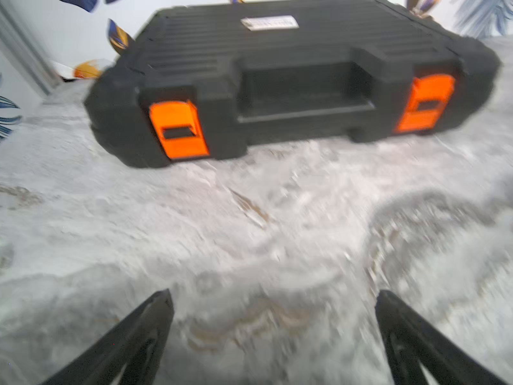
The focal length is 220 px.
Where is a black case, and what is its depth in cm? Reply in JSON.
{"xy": [322, 79], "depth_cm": 21.0}
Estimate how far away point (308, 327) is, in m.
0.13
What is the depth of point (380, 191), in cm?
19.4
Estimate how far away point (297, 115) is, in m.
0.19
